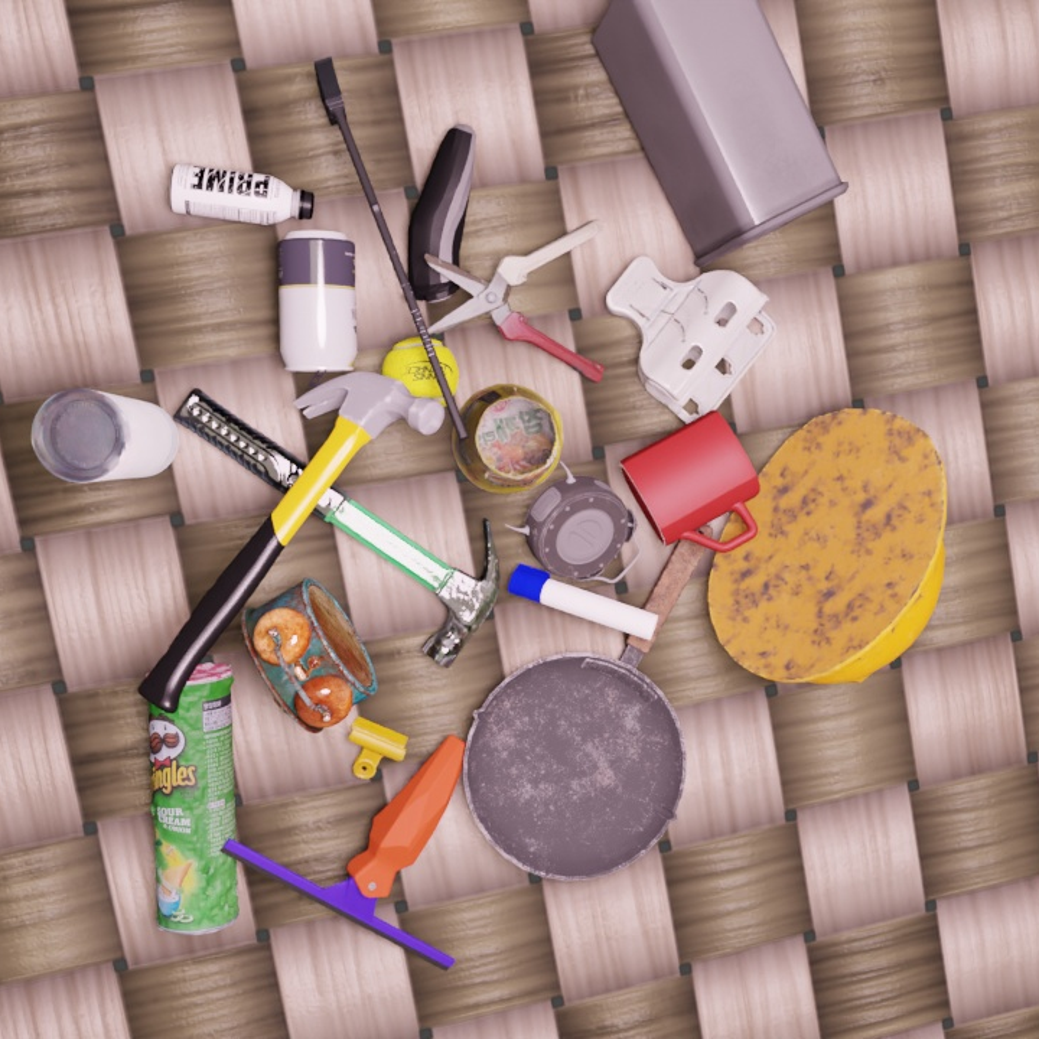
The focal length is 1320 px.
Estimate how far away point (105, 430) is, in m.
0.988
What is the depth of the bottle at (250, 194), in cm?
111.3
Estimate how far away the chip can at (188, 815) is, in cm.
113.5
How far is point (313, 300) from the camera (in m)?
1.087
